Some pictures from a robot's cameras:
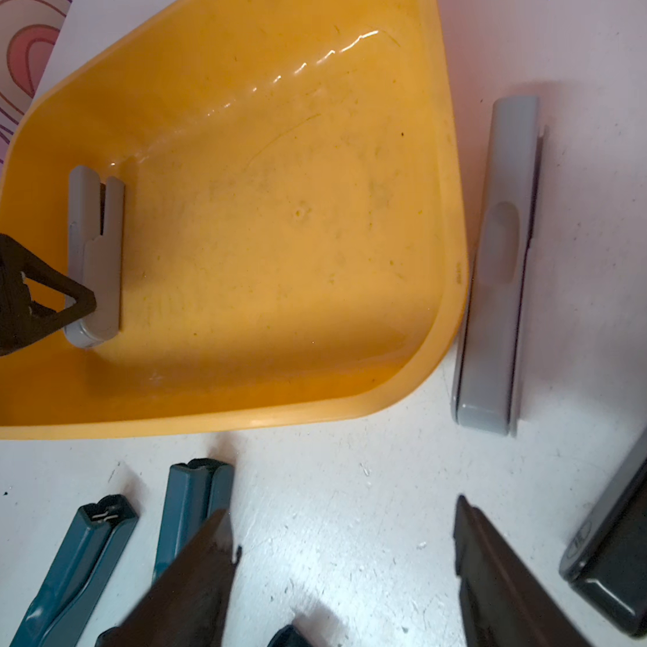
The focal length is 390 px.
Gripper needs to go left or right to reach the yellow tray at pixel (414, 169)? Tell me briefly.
Right.
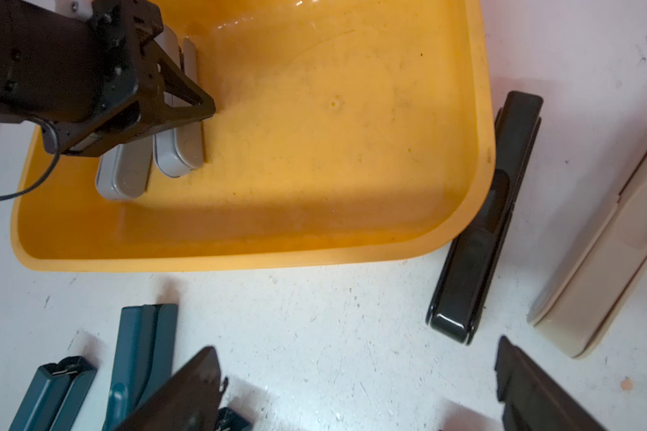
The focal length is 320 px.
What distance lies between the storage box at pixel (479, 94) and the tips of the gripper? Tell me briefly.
Around 12.7 cm, I'd say.
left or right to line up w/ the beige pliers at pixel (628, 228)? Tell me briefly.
Hmm, right.
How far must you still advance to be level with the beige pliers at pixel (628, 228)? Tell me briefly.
Around 7.7 cm to go.
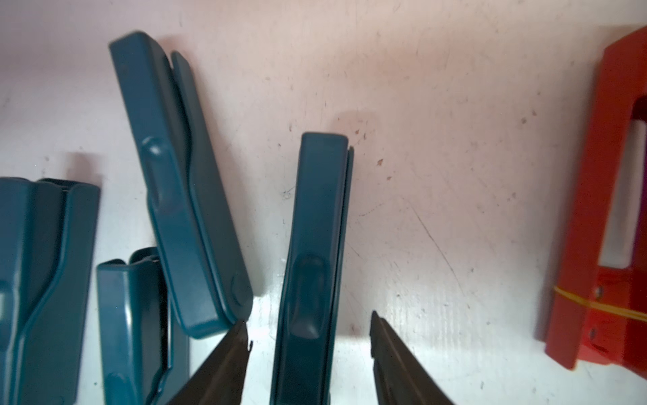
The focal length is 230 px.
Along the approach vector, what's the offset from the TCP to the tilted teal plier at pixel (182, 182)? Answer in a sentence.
It's 3.9 cm.
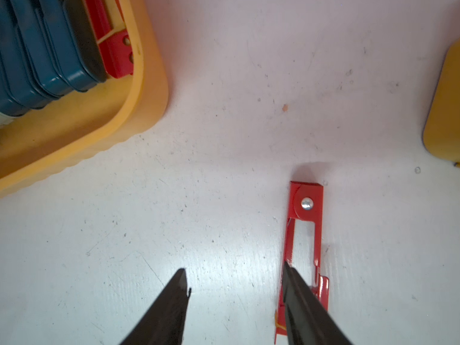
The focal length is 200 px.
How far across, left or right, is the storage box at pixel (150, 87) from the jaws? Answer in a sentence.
That's 7.3 cm to the left.
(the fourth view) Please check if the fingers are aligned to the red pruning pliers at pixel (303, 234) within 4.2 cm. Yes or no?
No.
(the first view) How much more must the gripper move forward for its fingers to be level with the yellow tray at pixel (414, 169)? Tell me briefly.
18.1 cm in the pointing direction.
